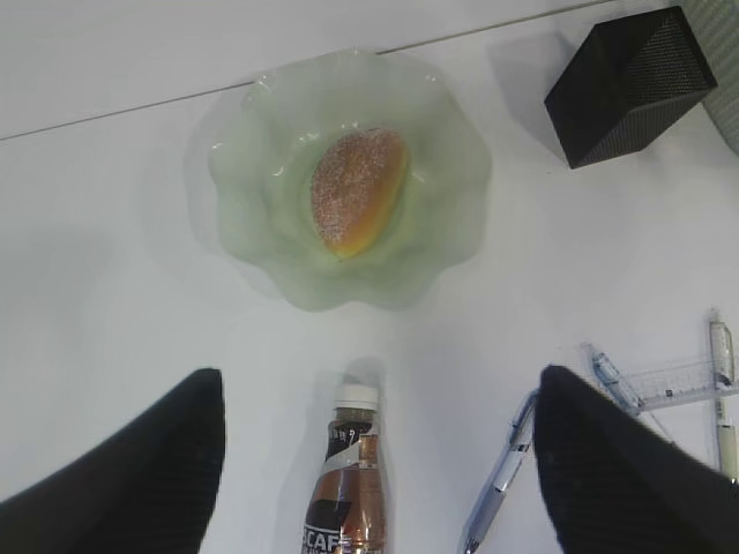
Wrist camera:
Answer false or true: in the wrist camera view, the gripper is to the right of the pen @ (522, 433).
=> False
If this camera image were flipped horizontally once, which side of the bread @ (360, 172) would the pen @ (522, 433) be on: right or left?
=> Left
